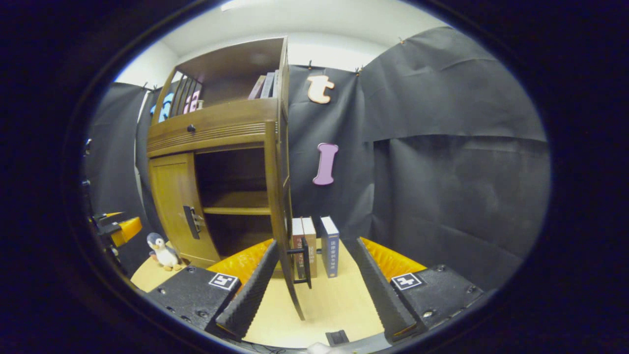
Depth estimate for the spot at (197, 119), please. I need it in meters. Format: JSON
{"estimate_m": 0.358}
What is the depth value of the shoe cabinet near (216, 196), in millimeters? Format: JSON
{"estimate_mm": 588}
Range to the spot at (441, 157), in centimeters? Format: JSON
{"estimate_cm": 47.1}
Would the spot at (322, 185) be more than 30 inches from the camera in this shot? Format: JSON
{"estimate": true}
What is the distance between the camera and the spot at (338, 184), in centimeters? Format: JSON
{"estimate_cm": 107.3}
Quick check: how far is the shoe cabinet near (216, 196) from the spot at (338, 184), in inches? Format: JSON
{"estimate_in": 30.2}
